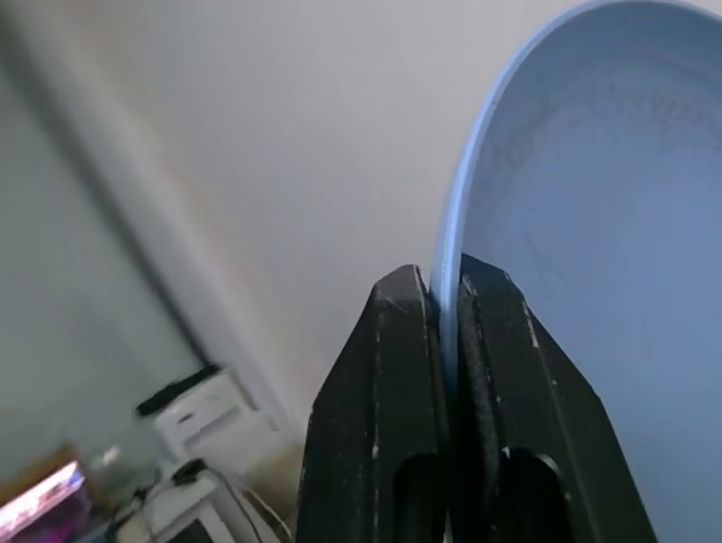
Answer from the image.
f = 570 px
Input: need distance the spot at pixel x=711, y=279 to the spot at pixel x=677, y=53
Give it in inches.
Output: Around 2.5 inches.
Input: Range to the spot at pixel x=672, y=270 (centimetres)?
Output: Around 14.6 centimetres.
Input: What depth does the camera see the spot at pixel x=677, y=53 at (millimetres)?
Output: Around 150 millimetres.
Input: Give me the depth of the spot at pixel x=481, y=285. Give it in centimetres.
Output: Around 7.9 centimetres.
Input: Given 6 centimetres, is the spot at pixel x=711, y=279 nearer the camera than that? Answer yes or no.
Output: No.
